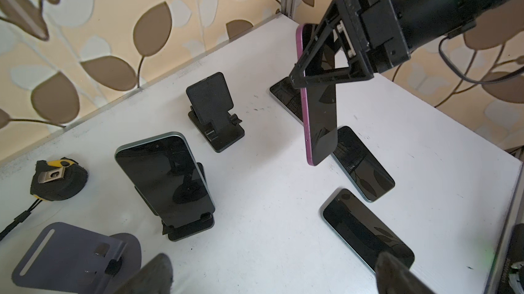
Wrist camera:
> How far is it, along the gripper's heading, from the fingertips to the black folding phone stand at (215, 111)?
approx. 11.7 in
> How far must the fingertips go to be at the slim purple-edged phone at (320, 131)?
approx. 7.1 in
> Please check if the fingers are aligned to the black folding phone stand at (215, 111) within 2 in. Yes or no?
no
